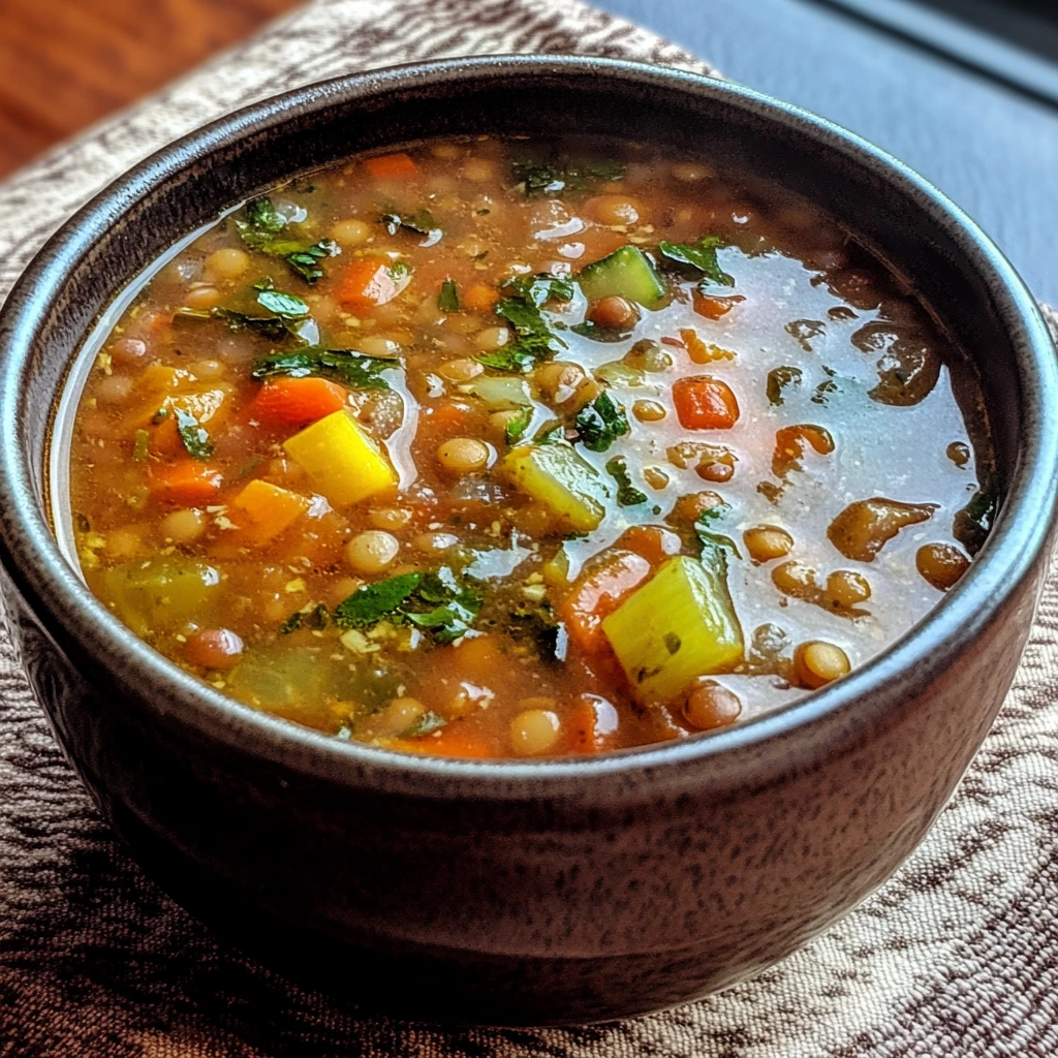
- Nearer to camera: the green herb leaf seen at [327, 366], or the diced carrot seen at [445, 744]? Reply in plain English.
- Of the two, the green herb leaf seen at [327, 366] and the diced carrot seen at [445, 744], the one nearest the camera is the diced carrot.
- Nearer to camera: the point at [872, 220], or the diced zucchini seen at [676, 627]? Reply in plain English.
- Of the two, the point at [872, 220] and the diced zucchini seen at [676, 627], the one nearest the camera is the diced zucchini seen at [676, 627].
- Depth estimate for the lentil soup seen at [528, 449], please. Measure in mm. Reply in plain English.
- The camera is separated from the lentil soup seen at [528, 449] by 289 millimetres.
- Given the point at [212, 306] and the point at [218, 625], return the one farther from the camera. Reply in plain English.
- Of the point at [212, 306] and the point at [218, 625], the one with the larger depth is the point at [212, 306].
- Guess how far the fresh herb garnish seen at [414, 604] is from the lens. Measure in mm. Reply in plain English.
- Judging by eye, the fresh herb garnish seen at [414, 604] is 273 millimetres from the camera.
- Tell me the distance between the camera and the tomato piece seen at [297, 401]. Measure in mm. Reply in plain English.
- The range from the camera to the tomato piece seen at [297, 401] is 299 millimetres.
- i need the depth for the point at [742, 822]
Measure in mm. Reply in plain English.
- The range from the camera to the point at [742, 822] is 235 millimetres.
